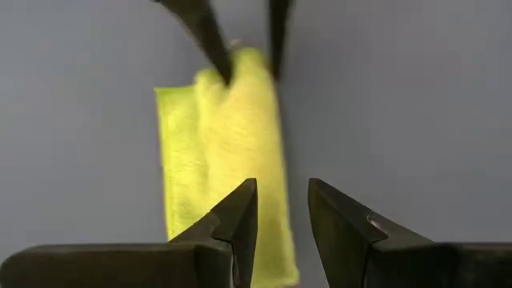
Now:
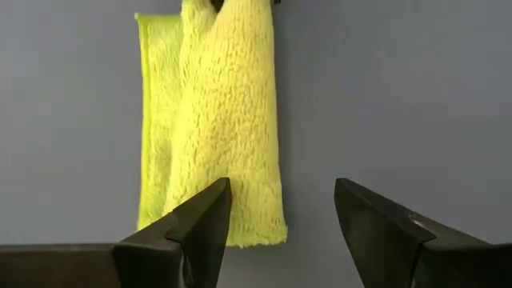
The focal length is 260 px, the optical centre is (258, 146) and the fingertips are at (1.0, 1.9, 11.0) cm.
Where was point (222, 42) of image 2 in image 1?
[234, 112]
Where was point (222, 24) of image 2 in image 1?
[233, 97]
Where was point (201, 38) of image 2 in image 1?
[215, 108]
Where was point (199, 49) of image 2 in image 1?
[214, 117]
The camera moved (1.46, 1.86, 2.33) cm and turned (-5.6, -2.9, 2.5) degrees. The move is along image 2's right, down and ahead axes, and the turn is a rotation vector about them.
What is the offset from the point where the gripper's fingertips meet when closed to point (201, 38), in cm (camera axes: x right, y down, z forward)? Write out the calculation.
Same point in image 1: (215, 108)
Lens distortion: small
Corrected for the turn = (215, 108) rotated by (5.6, 2.9, -2.5) degrees = (226, 84)
Parallax in y = 84 - 38 = 46 px
Pixels from centre = 84 - 146 = -62 px
Depth = (focal length * move down - pixels from centre * move ahead) / parallax = (260 * 1.86 - (-62) * 2.33) / 46 = (483.6 - (-144.46)) / 46 = 628.06 / 46 = 13.7 cm
Right of the camera = (x - centre x) * depth / focal length = (201 - 258) * 13.7 / 260 = -3.0 cm
Down from the camera = (y - centre y) * depth / focal length = (38 - 146) * 13.7 / 260 = -5.7 cm
Offset = (right, down, depth) - fingertips = (-3.0, -5.7, 13.7) - (1.0, 1.9, 11.0) = (-4.0, -7.6, 2.7) cm
Between the fingers? no
